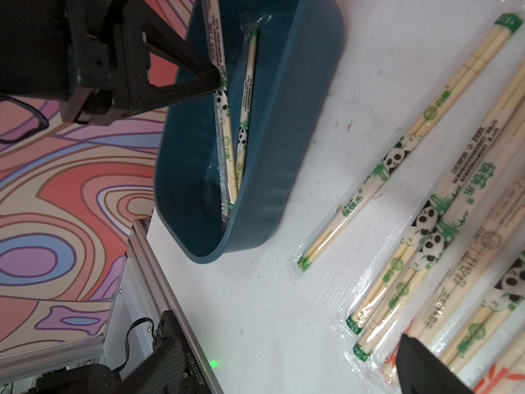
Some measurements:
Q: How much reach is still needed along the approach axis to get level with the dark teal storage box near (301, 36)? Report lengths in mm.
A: Approximately 144 millimeters.
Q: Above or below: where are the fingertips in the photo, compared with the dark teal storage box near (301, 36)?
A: The fingertips appear below the dark teal storage box near (301, 36) in the photo.
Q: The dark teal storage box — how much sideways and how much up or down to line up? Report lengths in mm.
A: Adjust 3 millimeters right and 105 millimeters up.
